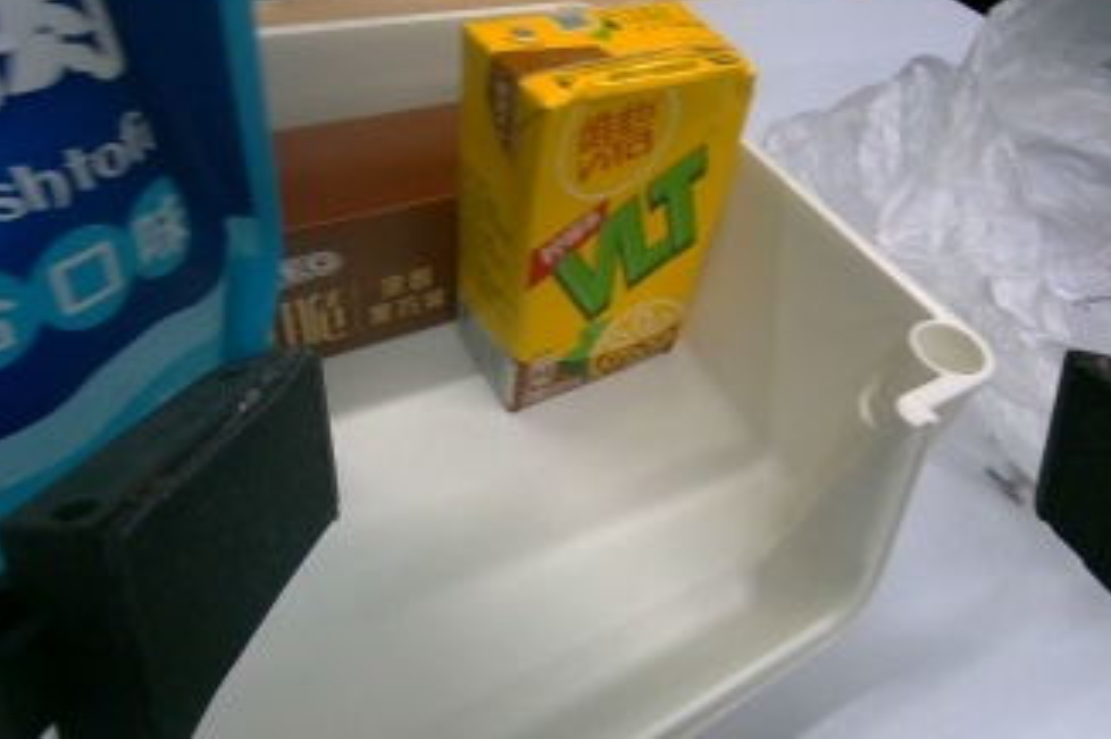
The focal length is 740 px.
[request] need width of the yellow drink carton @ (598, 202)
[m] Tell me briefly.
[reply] Measured across, the yellow drink carton @ (598, 202) comes to 0.075 m.
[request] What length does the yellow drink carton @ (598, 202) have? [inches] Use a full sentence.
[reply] Taking its longest dimension, the yellow drink carton @ (598, 202) measures about 4.3 in.
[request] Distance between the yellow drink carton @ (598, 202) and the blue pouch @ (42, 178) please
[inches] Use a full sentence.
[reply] The blue pouch @ (42, 178) lies at a distance from the yellow drink carton @ (598, 202) of about 4.5 in.
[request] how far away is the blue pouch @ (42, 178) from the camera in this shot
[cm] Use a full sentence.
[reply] The camera is separated from the blue pouch @ (42, 178) by 10.3 cm.
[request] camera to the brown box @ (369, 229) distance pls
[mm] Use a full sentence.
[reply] The estimated depth of the brown box @ (369, 229) from the camera is 208 mm.
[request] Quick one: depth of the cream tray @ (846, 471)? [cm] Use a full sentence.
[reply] The cream tray @ (846, 471) appears at a camera distance of 16.8 cm.
